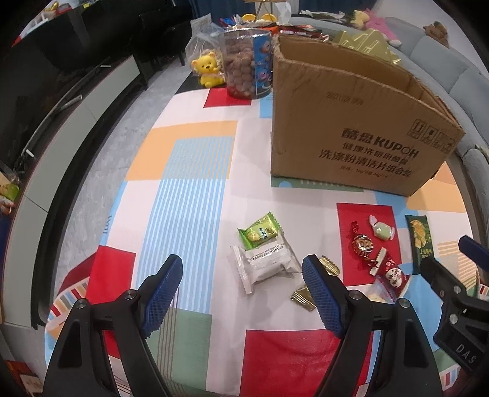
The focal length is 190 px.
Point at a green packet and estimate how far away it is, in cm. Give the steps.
Position in the image: (259, 234)
Edges: (242, 241), (277, 221)
Span in pixels = √((277 - 242)² + (241 - 221)²) = 40 px
Physical span ≈ 4.4 cm
Distance from the camera = focal length · physical span / span in pixels = 190 · 4.4 / 40 = 20.9 cm
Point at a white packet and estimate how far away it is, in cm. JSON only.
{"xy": [266, 265], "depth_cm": 16.9}
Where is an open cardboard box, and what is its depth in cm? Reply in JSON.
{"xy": [357, 128], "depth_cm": 13.9}
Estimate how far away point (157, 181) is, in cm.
26.0
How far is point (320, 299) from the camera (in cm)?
8.4
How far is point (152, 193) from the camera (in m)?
0.251
